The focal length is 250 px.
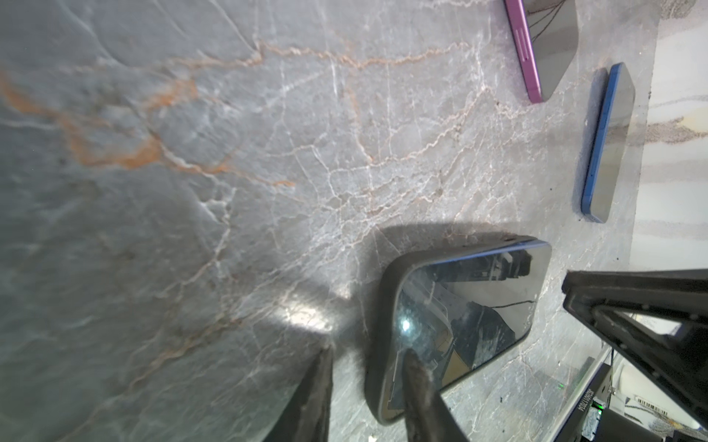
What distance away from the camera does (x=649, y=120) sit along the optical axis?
1.450 feet

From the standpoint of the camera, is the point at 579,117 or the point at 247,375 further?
the point at 579,117

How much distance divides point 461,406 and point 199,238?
0.179 m

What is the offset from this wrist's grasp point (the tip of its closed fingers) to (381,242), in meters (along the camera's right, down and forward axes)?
(0.009, -0.041, 0.014)

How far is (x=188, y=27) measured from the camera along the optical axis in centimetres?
6.4

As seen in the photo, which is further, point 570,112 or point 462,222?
point 570,112

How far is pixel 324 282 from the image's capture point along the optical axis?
3.72 inches

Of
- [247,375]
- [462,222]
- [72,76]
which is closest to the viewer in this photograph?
[72,76]

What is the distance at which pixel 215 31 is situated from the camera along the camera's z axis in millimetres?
67

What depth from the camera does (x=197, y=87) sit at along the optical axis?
0.218ft

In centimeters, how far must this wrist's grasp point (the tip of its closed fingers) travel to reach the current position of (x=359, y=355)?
1.5

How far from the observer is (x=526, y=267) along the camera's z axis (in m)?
0.155

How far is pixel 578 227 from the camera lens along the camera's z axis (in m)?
0.252

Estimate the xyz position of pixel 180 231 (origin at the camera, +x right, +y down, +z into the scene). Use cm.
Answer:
(-5.0, 0.3, 6.7)

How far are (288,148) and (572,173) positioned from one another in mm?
263

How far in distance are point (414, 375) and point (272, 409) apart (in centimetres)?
5.3

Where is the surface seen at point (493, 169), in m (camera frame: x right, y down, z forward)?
(0.080, -0.028, 0.152)

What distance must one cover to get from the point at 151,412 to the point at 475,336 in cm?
13.9

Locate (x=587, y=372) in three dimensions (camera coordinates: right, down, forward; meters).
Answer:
(0.309, 0.199, 0.339)

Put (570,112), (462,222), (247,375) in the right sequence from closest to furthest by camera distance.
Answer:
(247,375)
(462,222)
(570,112)

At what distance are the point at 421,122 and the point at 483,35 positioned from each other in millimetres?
66

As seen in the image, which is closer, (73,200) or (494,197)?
(73,200)

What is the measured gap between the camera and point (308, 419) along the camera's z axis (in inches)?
2.64

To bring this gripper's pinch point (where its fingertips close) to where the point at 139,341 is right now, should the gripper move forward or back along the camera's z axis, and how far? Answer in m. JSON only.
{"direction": "back", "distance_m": 0.029}

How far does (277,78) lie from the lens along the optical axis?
0.077 meters

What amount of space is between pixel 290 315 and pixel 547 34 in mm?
211

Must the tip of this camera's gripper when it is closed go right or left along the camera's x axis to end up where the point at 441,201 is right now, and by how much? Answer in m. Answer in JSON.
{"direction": "right", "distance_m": 0.042}
